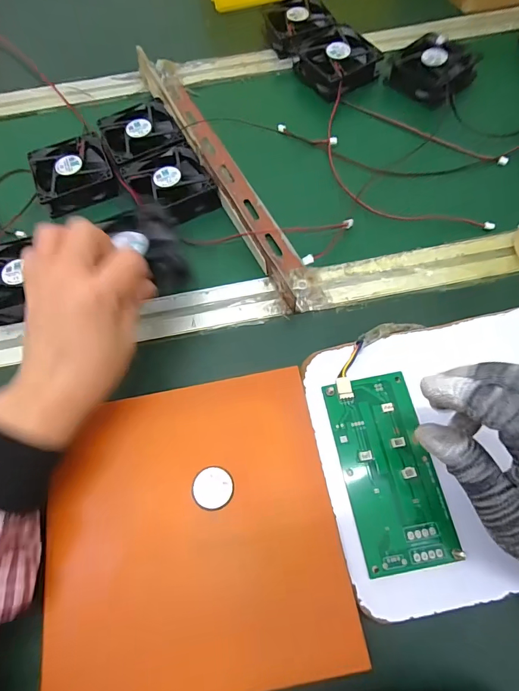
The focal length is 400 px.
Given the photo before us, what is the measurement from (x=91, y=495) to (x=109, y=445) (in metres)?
0.036

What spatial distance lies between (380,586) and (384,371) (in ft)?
0.495

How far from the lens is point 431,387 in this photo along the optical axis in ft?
0.698

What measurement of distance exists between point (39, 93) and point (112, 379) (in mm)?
477

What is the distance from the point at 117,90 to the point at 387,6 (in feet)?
1.398

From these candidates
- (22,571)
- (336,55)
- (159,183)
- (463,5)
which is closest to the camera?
(22,571)

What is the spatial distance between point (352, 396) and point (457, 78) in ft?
1.391

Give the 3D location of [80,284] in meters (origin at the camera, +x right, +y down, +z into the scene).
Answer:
(-0.113, -0.039, 0.256)

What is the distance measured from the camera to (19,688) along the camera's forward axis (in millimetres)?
246

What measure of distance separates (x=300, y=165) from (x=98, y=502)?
0.463 m

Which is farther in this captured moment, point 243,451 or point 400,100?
point 400,100

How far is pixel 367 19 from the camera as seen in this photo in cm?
60.8

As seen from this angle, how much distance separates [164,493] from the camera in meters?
0.296

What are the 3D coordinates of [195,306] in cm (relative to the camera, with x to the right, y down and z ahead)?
(-6.0, -3.6, 37.8)

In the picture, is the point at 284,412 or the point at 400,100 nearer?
the point at 284,412

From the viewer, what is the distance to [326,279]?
1.245 ft

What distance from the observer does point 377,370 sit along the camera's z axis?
1.063 feet

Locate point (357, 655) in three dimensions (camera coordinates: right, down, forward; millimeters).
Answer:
(60, 190, 248)

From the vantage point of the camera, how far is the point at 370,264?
1.269 feet

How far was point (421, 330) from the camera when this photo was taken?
33.9 cm

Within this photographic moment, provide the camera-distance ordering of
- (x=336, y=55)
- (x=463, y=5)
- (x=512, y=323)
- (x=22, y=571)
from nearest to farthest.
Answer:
(x=22, y=571)
(x=512, y=323)
(x=336, y=55)
(x=463, y=5)

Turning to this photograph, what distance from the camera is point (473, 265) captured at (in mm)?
381

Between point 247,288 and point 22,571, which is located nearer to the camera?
point 22,571
